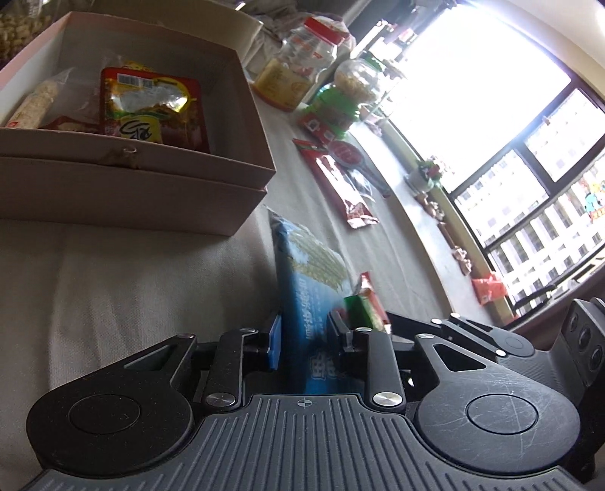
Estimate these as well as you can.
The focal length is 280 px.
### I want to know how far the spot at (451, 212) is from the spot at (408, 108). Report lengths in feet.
4.4 ft.

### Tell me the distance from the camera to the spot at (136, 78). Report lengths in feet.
0.6 ft.

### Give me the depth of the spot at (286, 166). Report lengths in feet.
1.1 ft.

